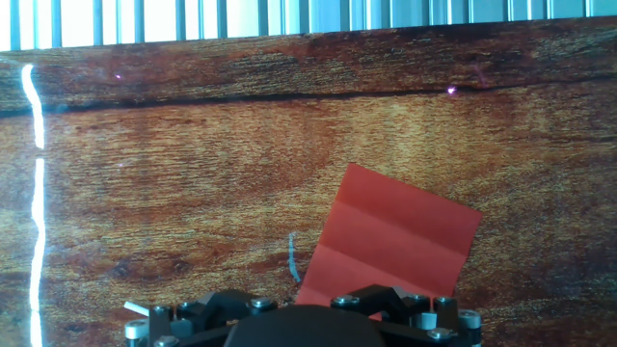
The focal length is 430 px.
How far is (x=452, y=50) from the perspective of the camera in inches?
16.82

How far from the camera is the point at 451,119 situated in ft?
1.404

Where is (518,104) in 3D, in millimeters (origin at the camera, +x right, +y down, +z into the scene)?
(202, -63, 428)

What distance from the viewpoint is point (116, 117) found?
423 millimetres

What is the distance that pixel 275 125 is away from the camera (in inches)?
16.75

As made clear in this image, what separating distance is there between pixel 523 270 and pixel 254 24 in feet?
1.169

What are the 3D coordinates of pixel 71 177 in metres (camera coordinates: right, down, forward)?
(-0.231, 0.008, 0.422)

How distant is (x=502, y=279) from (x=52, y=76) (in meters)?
0.479

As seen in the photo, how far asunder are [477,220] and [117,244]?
350 mm

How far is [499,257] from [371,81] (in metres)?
0.213

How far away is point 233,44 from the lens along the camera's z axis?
425 mm

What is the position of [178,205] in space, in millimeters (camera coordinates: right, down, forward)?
(-129, 35, 424)

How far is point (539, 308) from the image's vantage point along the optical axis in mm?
428

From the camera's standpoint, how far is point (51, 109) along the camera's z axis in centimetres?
42.2

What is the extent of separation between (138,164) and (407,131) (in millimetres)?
264

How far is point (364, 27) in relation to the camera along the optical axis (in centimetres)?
42.7

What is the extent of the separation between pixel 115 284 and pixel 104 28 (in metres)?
0.248

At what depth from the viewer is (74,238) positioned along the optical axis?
422 mm
